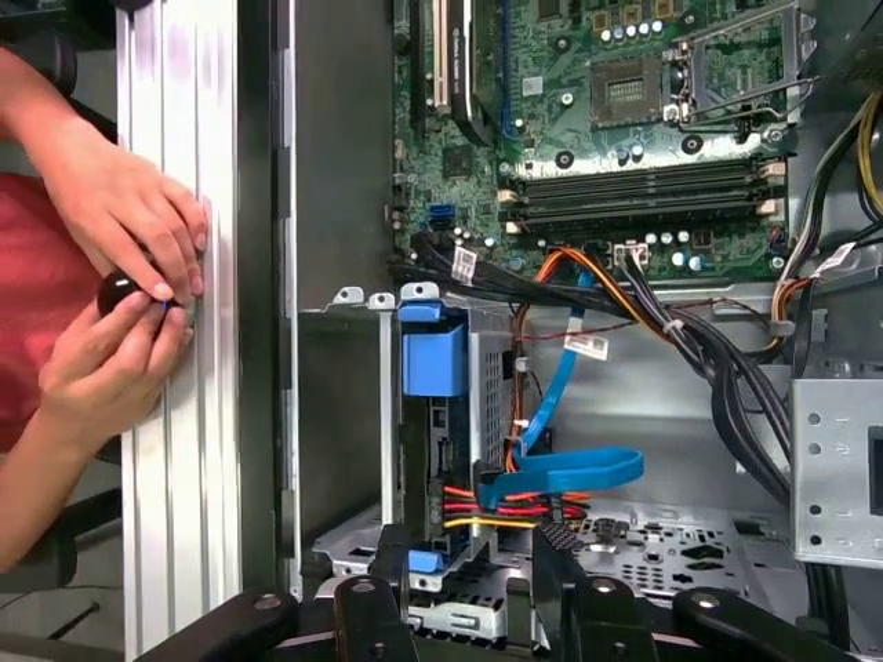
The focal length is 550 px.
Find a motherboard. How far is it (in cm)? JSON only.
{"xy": [602, 127], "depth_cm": 34.0}
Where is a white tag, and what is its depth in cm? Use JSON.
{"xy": [464, 258], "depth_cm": 29.6}
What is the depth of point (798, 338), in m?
0.248
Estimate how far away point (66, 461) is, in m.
0.496
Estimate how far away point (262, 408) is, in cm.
24.1
